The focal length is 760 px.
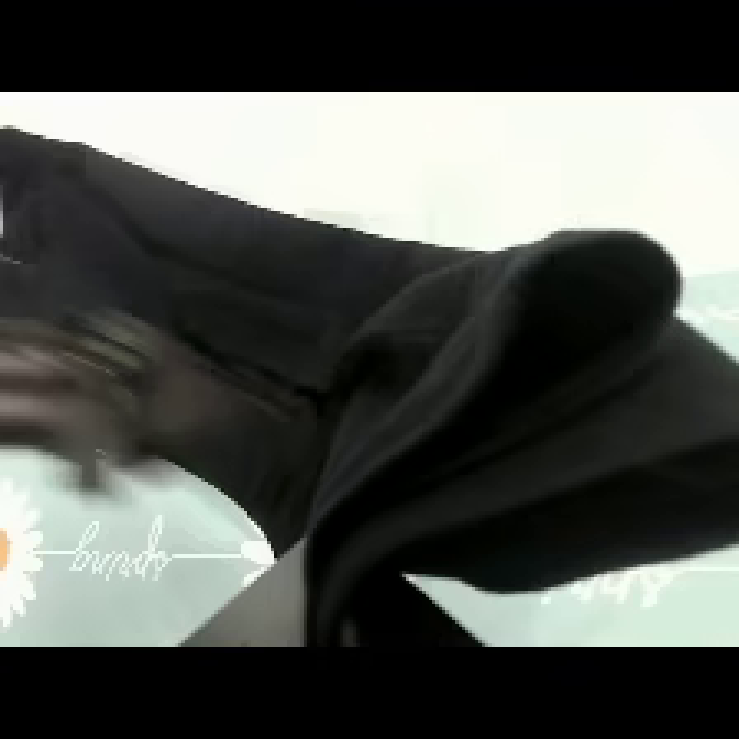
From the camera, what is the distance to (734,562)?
0.340 m

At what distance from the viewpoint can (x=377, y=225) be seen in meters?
0.445

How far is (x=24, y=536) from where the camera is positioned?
600mm

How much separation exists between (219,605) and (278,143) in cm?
30.2

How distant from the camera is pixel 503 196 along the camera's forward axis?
40.5 centimetres

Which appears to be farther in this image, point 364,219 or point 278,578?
point 364,219

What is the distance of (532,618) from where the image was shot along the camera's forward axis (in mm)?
386

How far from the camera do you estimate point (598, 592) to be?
1.214ft

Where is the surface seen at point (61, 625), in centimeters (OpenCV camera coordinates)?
(-19.7, 16.3, 57.5)

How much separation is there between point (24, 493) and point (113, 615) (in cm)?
13.2

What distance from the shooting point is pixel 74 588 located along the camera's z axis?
56.8 cm

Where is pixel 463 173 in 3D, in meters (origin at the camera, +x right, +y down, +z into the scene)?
(0.079, -0.131, 0.417)

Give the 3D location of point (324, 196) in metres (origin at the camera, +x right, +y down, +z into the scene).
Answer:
(0.003, -0.132, 0.465)

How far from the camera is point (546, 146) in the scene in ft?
1.290

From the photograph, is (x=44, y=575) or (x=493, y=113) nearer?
(x=493, y=113)

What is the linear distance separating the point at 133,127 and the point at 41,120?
10.6cm

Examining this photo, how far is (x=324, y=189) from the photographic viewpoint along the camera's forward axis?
1.525 feet

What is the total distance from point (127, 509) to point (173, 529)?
0.046 m

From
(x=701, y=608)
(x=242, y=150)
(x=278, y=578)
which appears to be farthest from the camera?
(x=242, y=150)

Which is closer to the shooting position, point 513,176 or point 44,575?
point 513,176

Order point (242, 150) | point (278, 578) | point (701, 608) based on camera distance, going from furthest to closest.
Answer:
1. point (242, 150)
2. point (701, 608)
3. point (278, 578)

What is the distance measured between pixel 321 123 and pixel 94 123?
0.678 feet

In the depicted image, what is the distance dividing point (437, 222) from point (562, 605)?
216 mm
